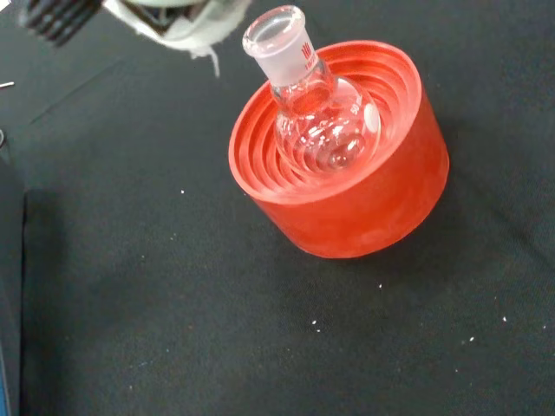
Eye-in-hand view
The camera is two hundred six millimetres above the table.
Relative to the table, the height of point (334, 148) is forty-three millimetres.
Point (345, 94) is fifty-six millimetres above the table.
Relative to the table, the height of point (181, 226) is zero millimetres.
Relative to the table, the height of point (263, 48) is ninety-two millimetres.
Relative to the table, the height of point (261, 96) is forty-eight millimetres.
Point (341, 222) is thirty millimetres above the table.
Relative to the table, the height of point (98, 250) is zero millimetres.
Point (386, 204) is twenty-seven millimetres above the table.
